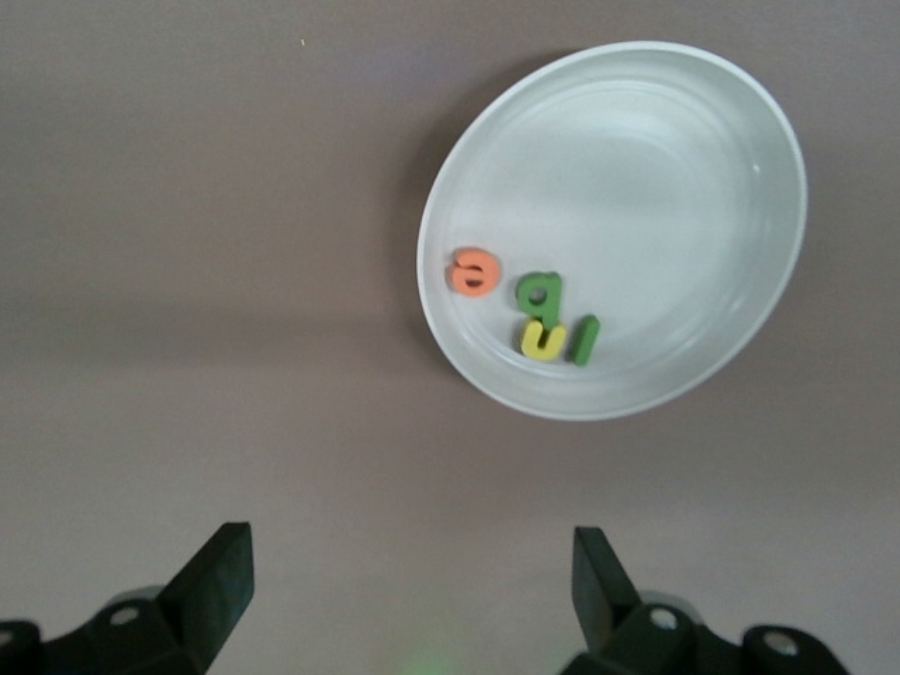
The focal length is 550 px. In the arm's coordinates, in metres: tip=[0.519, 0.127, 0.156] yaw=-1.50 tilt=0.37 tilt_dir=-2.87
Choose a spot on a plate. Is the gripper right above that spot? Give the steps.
Plate: at (636, 172)
Spot straight below the gripper: (407, 311)
Error right in the picture ≈ 0.120 m
Error up in the picture ≈ 0.077 m
Picture right, in the arm's axes = (cos(yaw), sin(yaw)) = (cos(-1.50), sin(-1.50)) = (0.071, -0.997)
Picture up, in the arm's axes = (-sin(yaw), cos(yaw)) = (0.997, 0.071)
Move = error right × picture right + error up × picture up = 0.120 × (0.071, -0.997) + 0.077 × (0.997, 0.071) = (0.085, -0.114) m
New position = tip + move = (0.519, 0.127) + (0.085, -0.114) = (0.604, 0.013) m
Length of the move = √(0.085² + (-0.114)²) = 0.142 m
Lined up (within 0.02 m)? 0.142 ≥ 0.02, so no
